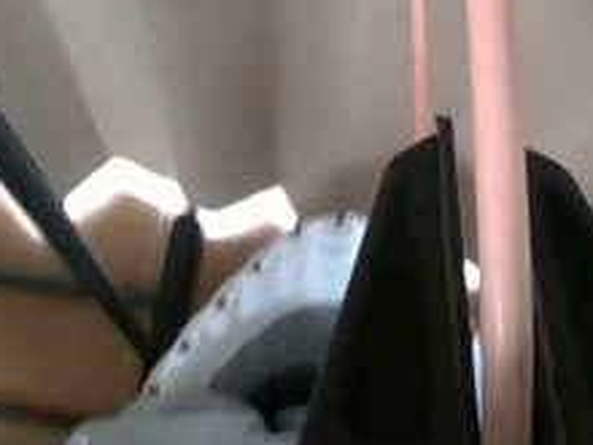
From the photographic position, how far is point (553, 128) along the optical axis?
2.557 feet

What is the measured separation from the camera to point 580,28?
623 mm

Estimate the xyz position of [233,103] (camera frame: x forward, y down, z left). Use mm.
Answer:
(837, -112, 57)

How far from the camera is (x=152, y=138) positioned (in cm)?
95.8

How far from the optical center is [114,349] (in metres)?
1.07

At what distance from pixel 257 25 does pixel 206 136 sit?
244 millimetres

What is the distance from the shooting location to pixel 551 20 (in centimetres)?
61.9

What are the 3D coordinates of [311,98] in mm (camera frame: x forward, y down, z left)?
(796, -112, -16)

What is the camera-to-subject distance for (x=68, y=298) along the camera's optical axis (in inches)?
42.84

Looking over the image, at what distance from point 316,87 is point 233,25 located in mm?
109

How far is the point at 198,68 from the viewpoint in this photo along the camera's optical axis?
0.78 metres

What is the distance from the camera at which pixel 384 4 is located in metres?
0.64

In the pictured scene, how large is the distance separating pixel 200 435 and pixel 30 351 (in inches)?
19.00

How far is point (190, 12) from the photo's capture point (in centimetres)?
68.8

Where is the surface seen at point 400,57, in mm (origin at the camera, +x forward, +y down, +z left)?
(699, -132, -85)
